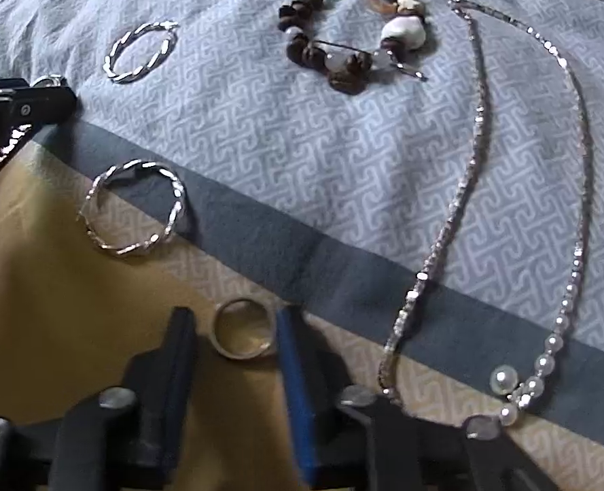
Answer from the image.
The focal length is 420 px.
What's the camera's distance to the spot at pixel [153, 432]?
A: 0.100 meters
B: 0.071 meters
B
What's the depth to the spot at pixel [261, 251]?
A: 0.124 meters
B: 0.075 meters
A
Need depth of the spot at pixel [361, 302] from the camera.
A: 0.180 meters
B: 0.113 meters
B
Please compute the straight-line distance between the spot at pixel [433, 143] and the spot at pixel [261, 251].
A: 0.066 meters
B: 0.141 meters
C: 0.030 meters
A
